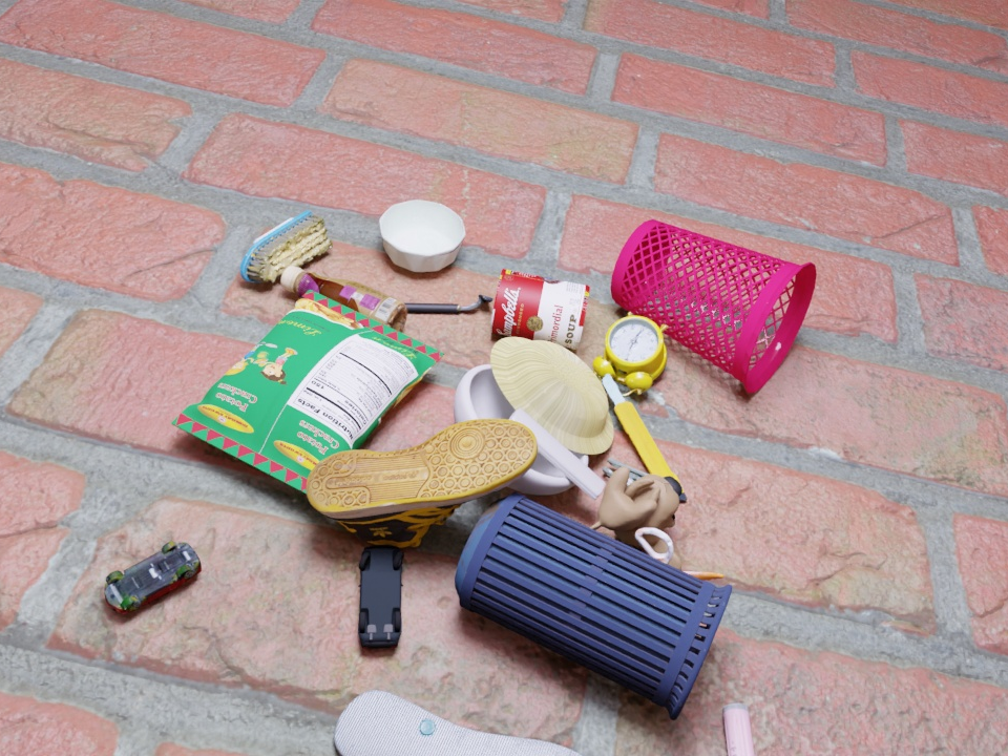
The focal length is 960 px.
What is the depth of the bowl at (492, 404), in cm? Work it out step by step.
Edges: (466, 371), (552, 495)
True span across the line of sight ≈ 17.2 cm
Apparent span = sqrt((552 - 466)^2 + (495 - 371)^2) = 151 px
Depth = focal length * true span / apparent span = 960 * 17.2 / 151 = 109.4 cm
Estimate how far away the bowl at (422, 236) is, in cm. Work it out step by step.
Edges: (380, 234), (465, 234)
True span across the line of sight ≈ 11.8 cm
Apparent span = 465 - 380 = 85 px
Depth = focal length * true span / apparent span = 960 * 11.8 / 85 = 133.3 cm
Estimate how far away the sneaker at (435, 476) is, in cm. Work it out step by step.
Edges: (309, 504), (537, 447)
True span across the line of sight ≈ 24.5 cm
Apparent span = sqrt((537 - 309)^2 + (504 - 447)^2) = 235 px
Depth = focal length * true span / apparent span = 960 * 24.5 / 235 = 100.1 cm
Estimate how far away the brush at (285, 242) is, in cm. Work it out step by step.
Edges: (239, 273), (325, 225)
True span across the line of sight ≈ 13.0 cm
Apparent span = sqrt((325 - 239)^2 + (273 - 225)^2) = 98 px
Depth = focal length * true span / apparent span = 960 * 13.0 / 98 = 127.3 cm
